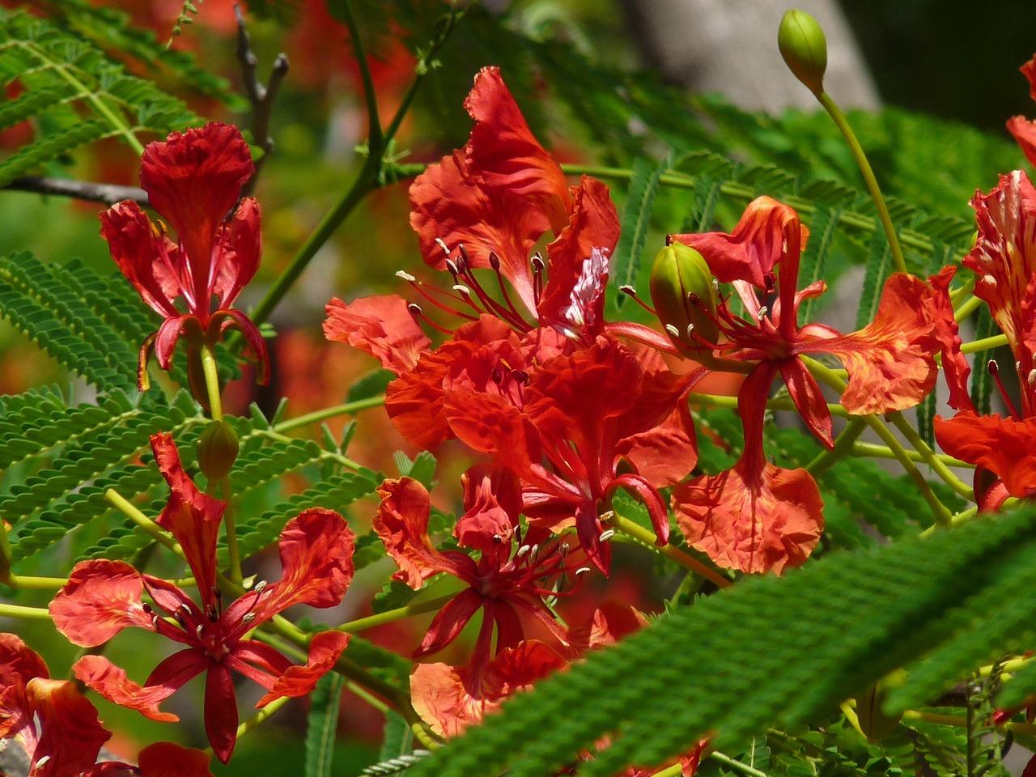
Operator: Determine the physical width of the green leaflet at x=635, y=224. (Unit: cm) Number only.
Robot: 1
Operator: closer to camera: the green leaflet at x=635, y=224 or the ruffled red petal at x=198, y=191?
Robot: ruffled red petal
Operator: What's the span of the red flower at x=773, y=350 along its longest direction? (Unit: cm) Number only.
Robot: 10
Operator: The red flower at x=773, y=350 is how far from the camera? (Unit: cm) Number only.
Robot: 57
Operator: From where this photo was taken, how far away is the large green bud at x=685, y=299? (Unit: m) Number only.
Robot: 0.54
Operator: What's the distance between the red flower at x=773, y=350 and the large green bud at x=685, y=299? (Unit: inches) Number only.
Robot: 2
